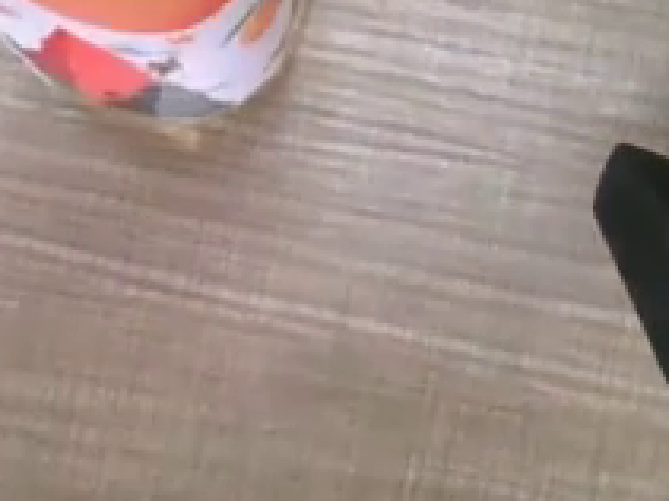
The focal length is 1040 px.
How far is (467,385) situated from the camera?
0.232 meters

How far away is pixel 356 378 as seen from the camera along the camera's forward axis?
0.232m

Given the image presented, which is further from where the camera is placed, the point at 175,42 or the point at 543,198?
the point at 543,198

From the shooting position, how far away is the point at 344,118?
23.8cm

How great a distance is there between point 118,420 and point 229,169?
0.203 feet

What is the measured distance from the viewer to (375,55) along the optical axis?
0.240 metres

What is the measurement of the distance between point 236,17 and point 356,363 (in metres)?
0.097

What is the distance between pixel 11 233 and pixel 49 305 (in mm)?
20

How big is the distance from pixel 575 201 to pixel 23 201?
0.122m

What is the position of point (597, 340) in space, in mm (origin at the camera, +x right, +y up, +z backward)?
(53, -19, -234)

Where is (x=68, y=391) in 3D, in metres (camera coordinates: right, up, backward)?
(-0.060, -0.032, -0.231)

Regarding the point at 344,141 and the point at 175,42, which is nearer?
the point at 175,42

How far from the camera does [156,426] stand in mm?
231

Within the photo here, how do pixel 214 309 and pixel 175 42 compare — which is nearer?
pixel 175 42

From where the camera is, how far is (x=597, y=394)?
23.2cm

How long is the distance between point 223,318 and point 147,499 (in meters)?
0.044

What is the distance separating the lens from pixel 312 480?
0.230 meters

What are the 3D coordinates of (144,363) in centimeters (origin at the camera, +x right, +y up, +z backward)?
(-4.3, -2.6, -23.2)

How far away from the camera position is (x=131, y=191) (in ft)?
0.775

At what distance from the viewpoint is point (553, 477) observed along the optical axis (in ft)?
0.756
